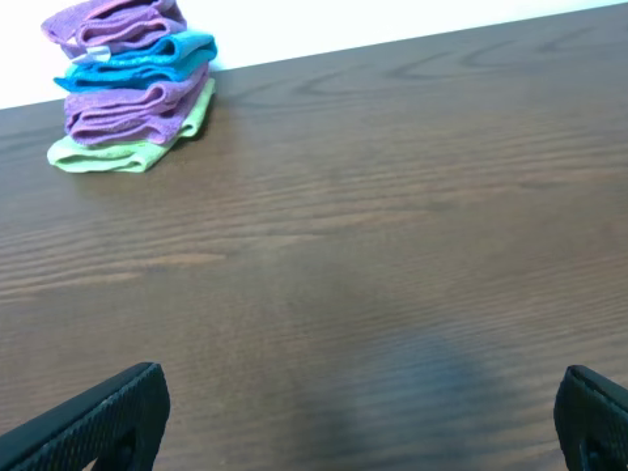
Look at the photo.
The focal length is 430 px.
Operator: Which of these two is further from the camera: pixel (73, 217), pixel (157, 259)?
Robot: Pixel (73, 217) is the farther one.
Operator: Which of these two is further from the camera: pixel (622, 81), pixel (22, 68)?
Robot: Pixel (22, 68) is the farther one.
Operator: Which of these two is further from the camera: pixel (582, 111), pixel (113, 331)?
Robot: Pixel (582, 111) is the farther one.
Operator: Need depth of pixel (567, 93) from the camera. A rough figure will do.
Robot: About 423 millimeters.
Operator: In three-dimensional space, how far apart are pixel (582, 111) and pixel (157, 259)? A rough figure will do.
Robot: The distance is about 414 millimeters.
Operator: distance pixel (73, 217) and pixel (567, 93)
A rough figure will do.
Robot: That's roughly 496 millimeters.
